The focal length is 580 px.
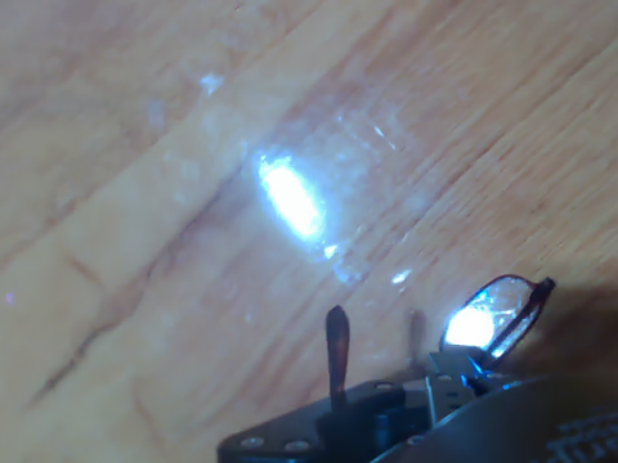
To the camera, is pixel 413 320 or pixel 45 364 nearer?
pixel 413 320

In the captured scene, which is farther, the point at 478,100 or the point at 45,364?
the point at 45,364

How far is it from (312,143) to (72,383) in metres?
0.162

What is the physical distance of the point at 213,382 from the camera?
27.5cm

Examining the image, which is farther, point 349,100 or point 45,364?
point 45,364

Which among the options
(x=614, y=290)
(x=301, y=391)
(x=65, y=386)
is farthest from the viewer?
(x=65, y=386)

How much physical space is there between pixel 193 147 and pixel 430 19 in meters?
0.123

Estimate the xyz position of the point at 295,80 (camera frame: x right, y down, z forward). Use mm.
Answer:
(-6, -70, 270)

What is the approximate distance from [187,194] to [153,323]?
63 mm

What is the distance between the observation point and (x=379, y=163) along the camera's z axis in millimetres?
263

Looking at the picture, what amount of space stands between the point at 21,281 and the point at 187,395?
9.9 centimetres

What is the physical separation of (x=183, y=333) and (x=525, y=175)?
172mm

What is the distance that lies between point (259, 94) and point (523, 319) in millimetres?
157

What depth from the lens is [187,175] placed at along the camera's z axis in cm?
27.9

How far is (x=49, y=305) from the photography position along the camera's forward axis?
0.952 feet

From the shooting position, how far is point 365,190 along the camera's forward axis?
0.865ft

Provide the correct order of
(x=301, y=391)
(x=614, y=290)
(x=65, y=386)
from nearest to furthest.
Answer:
(x=614, y=290), (x=301, y=391), (x=65, y=386)

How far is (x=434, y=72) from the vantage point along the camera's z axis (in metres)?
0.259

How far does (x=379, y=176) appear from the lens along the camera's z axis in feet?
0.861

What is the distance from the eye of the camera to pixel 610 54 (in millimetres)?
245

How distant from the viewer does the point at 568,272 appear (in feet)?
0.809

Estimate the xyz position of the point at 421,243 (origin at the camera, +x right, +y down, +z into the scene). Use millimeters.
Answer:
(51, 5, 259)

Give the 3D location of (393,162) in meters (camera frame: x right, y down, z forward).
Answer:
(0.038, -0.031, 0.261)
